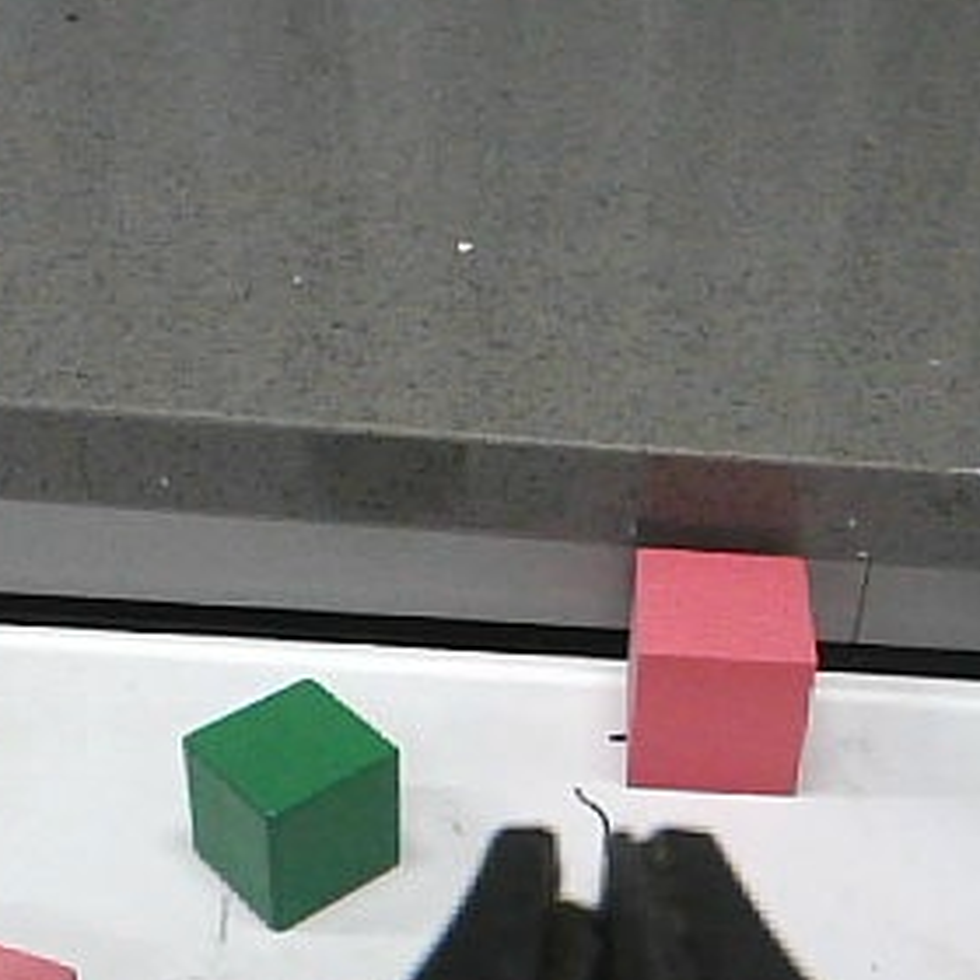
Operator: Quick check: is the green cube @ (295, 782) more than 2.9cm wide?
Robot: yes
Operator: hey, quick one: which side does the green cube @ (295, 782) need to scoot toward to be centred horizontally in the picture?
Robot: right
